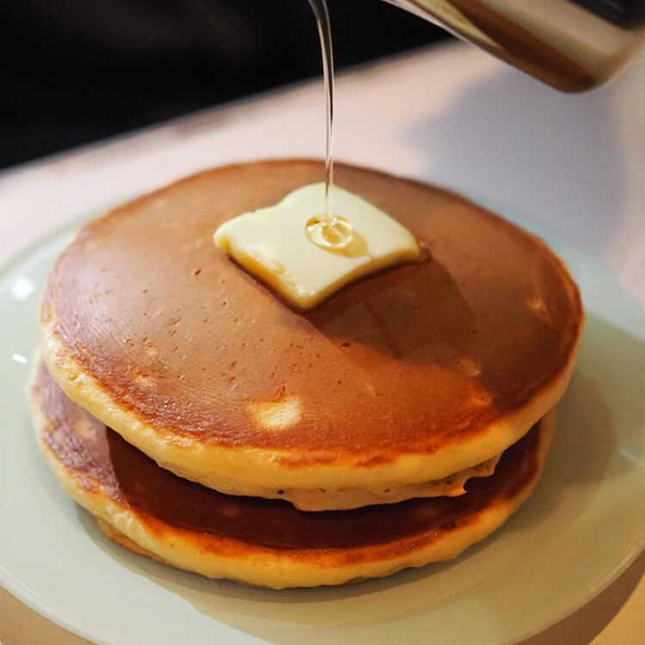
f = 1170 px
Q1. is the pat of butter at (307, 259) closer than 5.1 inches to the camera
Reply YES or NO.
A1. NO

Q2. what depth is the surface at (481, 531) at
No need to be exact.
A2. 11 inches

Q3. Looking at this photo, what's the depth of the syrup drop on butter at (329, 232)? No need to be exact.
A3. 12 inches

Q4. does the camera sit more than 20 inches from the top pancake at (321, 362)
Reply YES or NO.
A4. NO

Q5. Find the depth of the bottom pancake at (267, 524). No need to be exact.
A5. 11 inches

Q6. Could you work out the distance between the syrup drop on butter at (329, 232) and the bottom pancake at (267, 524)? No need to be exact.
A6. 3 inches

Q7. So is the surface at (403, 266) further from the camera than 5 inches, would you say? Reply YES or NO.
A7. YES

Q8. Checking: how far is the surface at (149, 212) from my camera right now? No need to be exact.
A8. 13 inches

